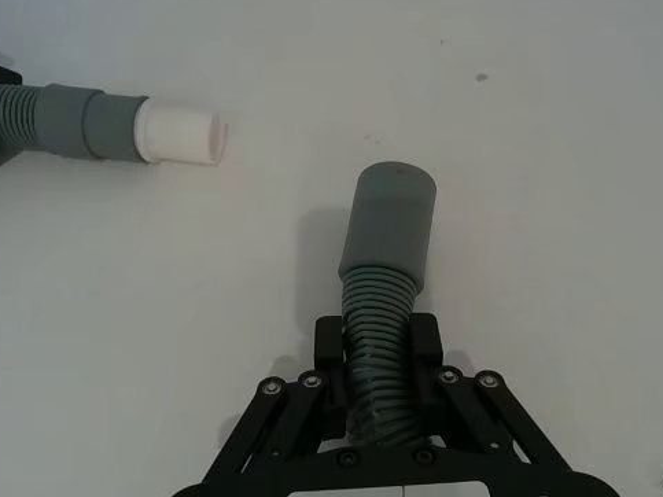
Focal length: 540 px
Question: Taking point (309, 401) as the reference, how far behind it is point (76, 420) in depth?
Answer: ~3.5 cm

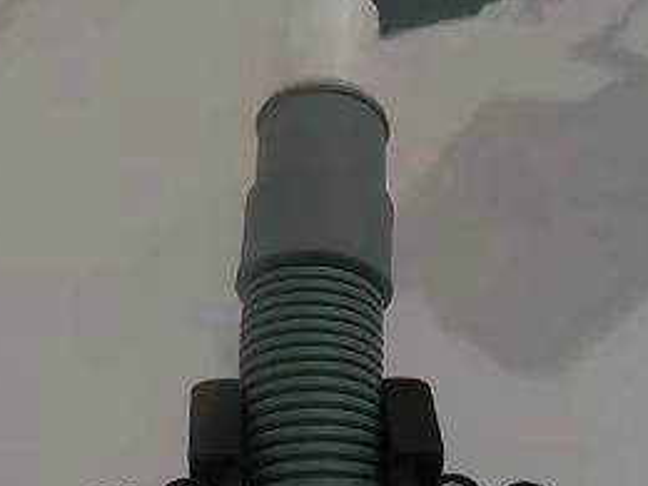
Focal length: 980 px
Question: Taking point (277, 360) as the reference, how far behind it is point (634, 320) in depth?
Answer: ~13.2 cm

